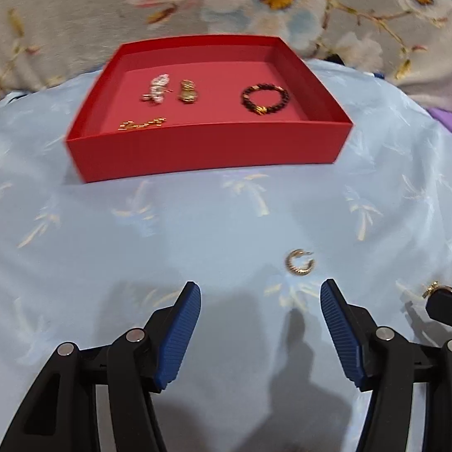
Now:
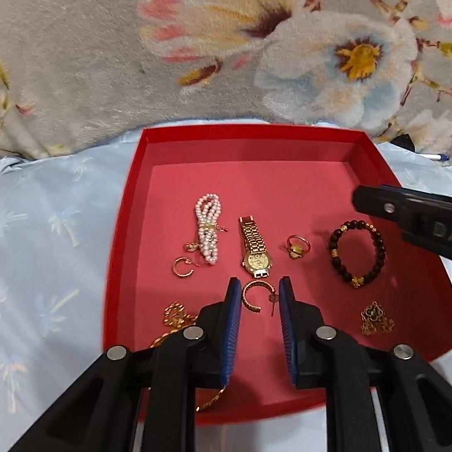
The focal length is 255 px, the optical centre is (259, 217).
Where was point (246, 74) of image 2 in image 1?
[194, 12]
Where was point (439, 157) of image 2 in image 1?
[373, 75]
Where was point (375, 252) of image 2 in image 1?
[281, 99]
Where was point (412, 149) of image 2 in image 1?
[341, 64]
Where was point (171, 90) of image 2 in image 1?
[142, 27]
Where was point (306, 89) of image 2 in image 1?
[239, 19]
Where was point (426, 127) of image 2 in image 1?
[352, 47]
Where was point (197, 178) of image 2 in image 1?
[155, 72]
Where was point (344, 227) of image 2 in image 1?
[256, 86]
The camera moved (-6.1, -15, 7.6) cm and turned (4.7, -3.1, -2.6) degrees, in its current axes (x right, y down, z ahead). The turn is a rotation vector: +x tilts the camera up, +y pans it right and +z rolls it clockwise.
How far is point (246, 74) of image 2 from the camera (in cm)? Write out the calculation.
In image 1: (194, 12)
Lens distortion: too large to triangulate
Estimated depth ≈ 27.4 cm
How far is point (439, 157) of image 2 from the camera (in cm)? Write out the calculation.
In image 1: (373, 75)
Lens distortion: too large to triangulate
Estimated depth ≈ 40.2 cm
